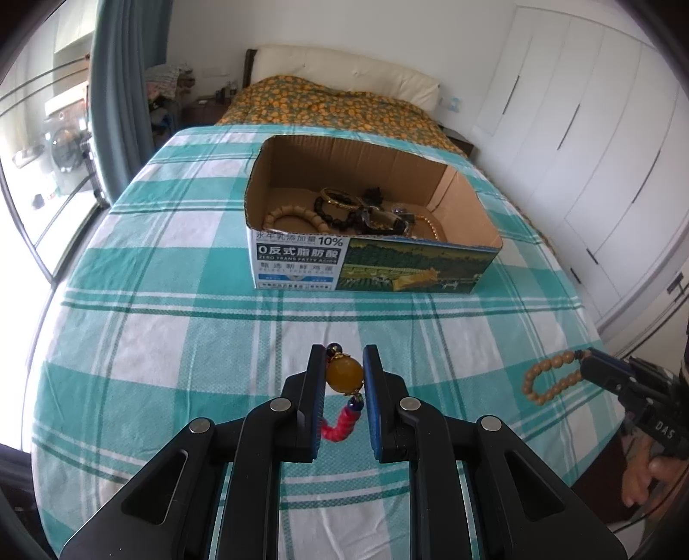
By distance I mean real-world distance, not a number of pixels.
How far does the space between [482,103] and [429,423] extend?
322.1cm

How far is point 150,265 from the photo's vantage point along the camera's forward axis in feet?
0.839

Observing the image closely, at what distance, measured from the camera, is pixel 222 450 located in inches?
2.49

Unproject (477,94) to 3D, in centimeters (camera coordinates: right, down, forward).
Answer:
(143.0, -203.0, 200.5)

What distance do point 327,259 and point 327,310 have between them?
0.055 metres

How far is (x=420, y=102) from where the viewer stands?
194.2cm

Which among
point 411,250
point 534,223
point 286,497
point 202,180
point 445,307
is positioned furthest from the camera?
point 534,223

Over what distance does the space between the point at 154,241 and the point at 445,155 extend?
780mm

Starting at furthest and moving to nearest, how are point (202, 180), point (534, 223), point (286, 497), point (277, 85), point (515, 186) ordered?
point (515, 186), point (534, 223), point (277, 85), point (202, 180), point (286, 497)

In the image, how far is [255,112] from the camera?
4.819ft

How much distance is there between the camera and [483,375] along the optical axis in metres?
0.254

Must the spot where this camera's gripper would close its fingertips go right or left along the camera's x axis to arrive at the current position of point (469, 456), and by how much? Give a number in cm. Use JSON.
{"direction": "right", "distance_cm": 3.9}

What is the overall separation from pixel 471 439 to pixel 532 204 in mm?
2414

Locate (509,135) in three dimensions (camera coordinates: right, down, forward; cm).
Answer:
(158.9, -143.0, 186.8)

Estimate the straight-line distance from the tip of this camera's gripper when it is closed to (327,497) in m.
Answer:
0.132

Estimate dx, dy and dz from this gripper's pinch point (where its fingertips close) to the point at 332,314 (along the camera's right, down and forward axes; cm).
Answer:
(-1.0, -0.6, 13.9)

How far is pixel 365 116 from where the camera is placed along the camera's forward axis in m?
1.710

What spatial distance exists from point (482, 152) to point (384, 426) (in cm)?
301.3

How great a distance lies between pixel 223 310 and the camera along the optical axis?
24.5 cm

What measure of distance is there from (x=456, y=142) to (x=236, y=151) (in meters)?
2.435

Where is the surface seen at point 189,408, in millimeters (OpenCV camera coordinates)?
(-127, 102, 178)

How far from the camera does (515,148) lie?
1.831 m

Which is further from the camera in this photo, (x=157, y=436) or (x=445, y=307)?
(x=445, y=307)

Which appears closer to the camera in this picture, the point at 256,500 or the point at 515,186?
the point at 256,500

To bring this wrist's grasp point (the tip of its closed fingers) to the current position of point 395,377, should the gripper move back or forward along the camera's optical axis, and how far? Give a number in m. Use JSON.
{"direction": "back", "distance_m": 0.036}

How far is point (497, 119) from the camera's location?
196.8 centimetres
